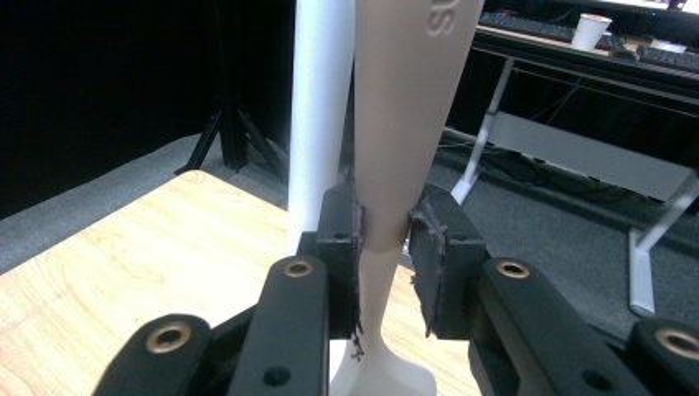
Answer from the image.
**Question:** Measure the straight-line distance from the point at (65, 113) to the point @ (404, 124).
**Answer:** 1.37 meters

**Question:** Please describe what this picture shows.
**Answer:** A black two-fingered gripper is positioned around a beige object with a narrow neck above a light wooden tabletop, with a white cylindrical object behind it and a desk holding keyboards and a cup in the background.

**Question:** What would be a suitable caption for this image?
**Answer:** A robotic gripper surrounds the narrow part of a beige object above a wooden table.

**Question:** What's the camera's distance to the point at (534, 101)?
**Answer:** 1.63 meters

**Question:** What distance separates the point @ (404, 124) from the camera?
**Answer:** 0.08 meters

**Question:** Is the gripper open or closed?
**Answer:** Partly open, around a beige object

